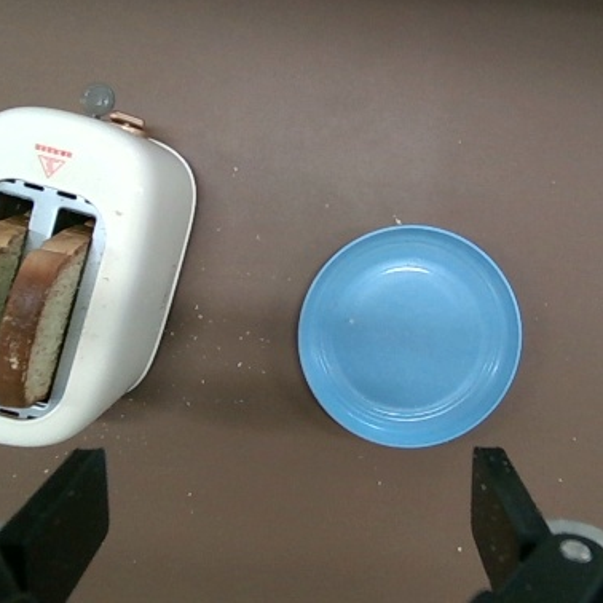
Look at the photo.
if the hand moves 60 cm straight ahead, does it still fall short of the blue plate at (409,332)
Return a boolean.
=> false
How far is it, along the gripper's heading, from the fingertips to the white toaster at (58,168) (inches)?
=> 9.3 in
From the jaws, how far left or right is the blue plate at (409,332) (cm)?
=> right 8.0 cm
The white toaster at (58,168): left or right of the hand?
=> left
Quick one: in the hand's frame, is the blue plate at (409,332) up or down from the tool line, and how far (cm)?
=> down 6.8 cm
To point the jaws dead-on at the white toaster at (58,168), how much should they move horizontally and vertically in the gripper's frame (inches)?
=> left 6.5 in; up 3.1 in
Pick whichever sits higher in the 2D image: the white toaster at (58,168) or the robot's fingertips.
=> the white toaster at (58,168)
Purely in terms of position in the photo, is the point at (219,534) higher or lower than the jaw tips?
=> lower
